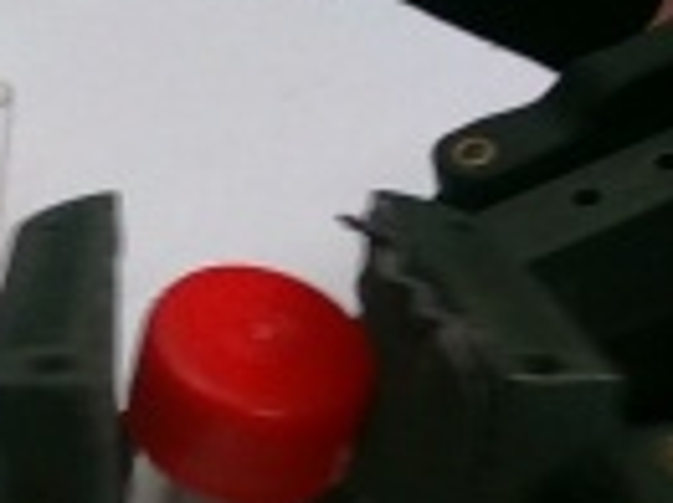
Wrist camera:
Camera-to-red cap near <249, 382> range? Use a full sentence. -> Looking through the camera, the red cap near <249, 382> is about 9.2 centimetres away.
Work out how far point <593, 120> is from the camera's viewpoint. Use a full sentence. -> The distance from the camera to point <593, 120> is 14.5 centimetres.
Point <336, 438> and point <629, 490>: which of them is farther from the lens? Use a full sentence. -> Between point <336, 438> and point <629, 490>, the object deeper in the scene is point <336, 438>.
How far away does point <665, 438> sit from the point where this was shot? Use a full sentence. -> In this image, the depth of point <665, 438> is roughly 7.7 centimetres.
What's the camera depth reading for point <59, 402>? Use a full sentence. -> The range from the camera to point <59, 402> is 7.4 centimetres.
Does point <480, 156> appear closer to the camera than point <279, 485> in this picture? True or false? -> False.
